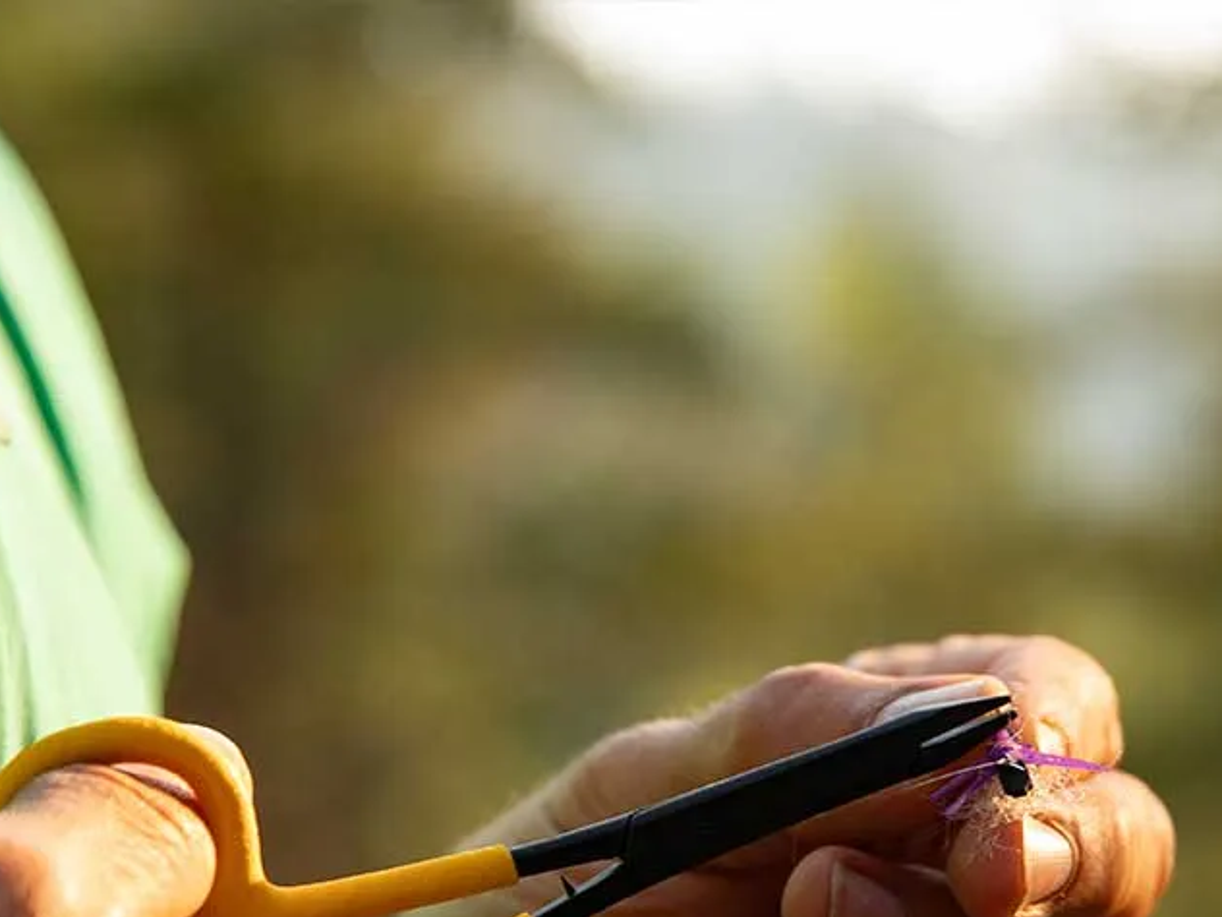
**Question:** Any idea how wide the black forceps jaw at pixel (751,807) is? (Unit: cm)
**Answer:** 0.9 cm

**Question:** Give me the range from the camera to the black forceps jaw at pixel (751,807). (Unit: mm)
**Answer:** 448 mm

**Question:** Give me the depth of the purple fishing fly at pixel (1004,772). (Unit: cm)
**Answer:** 45.3 cm

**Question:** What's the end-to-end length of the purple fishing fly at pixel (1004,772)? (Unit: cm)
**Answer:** 2.5 cm

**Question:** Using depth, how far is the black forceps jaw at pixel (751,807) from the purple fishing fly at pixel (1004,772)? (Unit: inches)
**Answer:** 1.4 in

